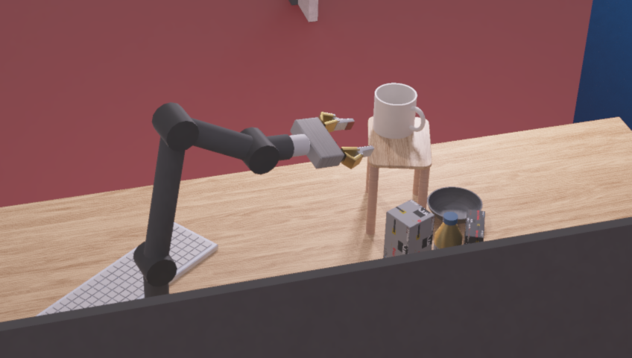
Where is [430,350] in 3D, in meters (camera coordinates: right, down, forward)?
(0.191, 0.285, 2.211)

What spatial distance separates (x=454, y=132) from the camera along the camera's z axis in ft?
16.39

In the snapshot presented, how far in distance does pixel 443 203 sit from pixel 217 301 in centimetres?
108.3

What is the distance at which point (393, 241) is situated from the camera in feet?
8.74

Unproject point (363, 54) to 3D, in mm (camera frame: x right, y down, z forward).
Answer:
(195, -511, 5456)

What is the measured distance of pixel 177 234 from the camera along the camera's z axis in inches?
112.84

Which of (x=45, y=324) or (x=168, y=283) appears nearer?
(x=45, y=324)

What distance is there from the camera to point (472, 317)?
219.6cm

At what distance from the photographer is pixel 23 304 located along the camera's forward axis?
2691mm

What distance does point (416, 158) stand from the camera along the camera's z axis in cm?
281.7

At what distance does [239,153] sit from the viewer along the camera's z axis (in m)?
2.44

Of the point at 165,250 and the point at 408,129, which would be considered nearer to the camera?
the point at 165,250

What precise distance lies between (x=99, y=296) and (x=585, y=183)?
1162 millimetres

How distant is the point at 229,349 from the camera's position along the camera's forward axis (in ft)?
6.82

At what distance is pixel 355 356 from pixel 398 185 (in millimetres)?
948

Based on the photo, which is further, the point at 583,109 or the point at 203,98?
the point at 203,98

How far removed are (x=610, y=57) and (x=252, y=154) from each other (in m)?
2.29
